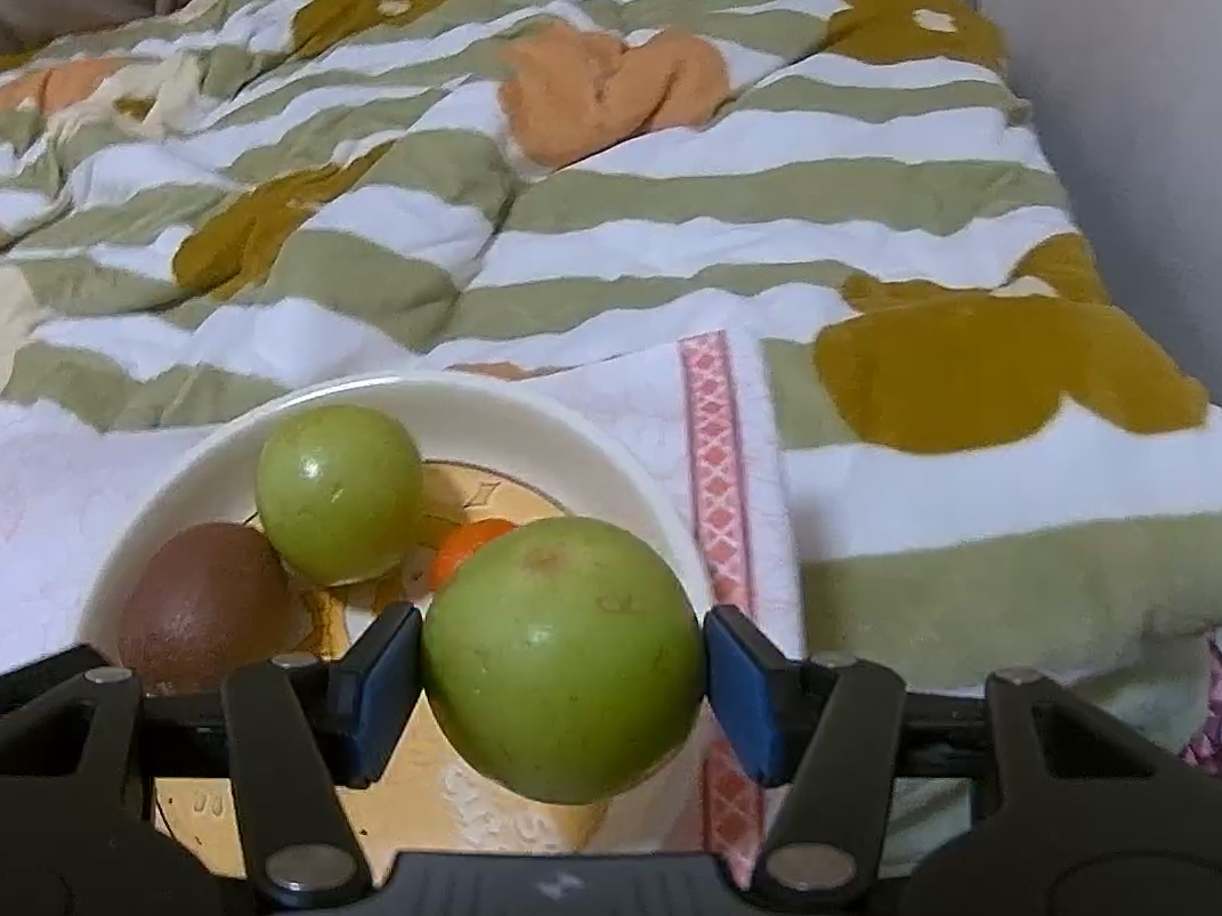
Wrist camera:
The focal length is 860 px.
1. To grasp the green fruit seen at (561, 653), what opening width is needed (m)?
0.044
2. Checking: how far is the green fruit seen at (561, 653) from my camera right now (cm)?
12.0
